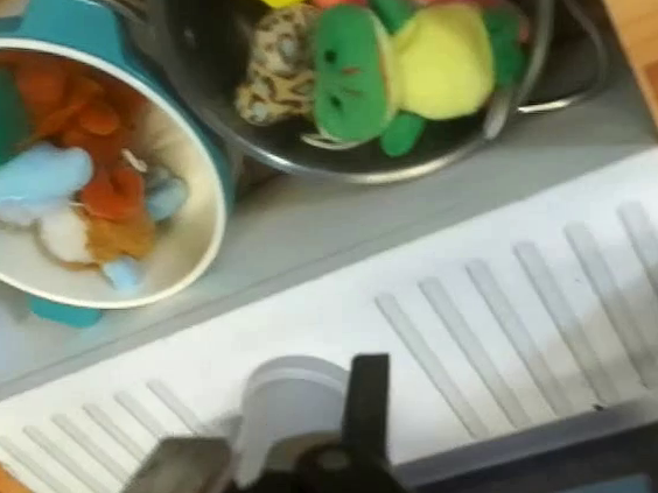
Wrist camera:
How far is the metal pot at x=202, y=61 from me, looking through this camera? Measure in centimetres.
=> 31.4
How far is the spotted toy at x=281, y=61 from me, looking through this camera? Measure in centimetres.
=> 30.5
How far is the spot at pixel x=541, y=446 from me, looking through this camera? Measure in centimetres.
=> 33.2
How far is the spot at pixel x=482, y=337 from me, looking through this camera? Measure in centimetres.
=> 31.0
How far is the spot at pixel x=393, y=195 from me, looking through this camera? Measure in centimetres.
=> 32.5
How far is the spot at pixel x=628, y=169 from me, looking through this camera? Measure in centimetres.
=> 25.9
